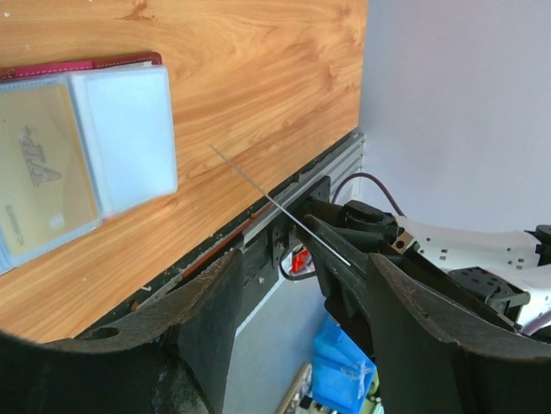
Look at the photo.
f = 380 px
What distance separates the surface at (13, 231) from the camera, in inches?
about 8.6 in

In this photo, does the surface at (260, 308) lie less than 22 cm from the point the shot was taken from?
no

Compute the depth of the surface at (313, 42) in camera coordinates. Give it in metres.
about 0.503 m

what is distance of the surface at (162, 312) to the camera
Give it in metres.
about 0.087 m

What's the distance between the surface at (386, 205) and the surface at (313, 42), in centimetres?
about 44.6 cm

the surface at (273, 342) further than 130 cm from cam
no

